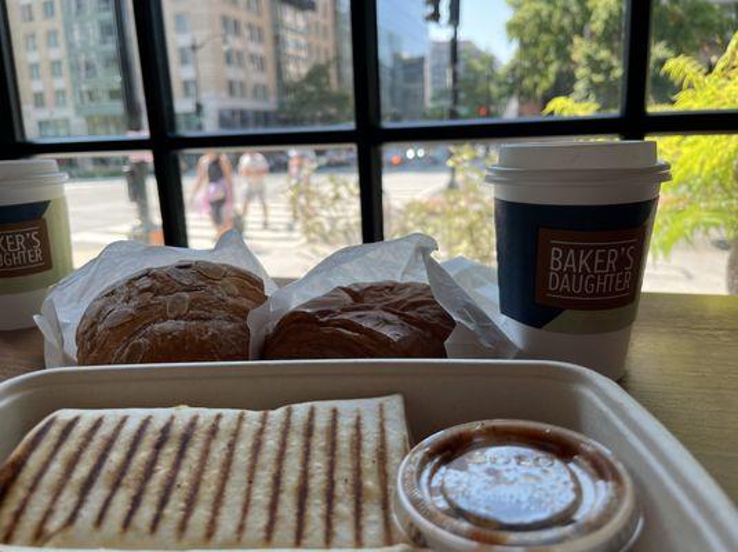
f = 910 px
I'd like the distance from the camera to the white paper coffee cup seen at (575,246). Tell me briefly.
429 mm or so.

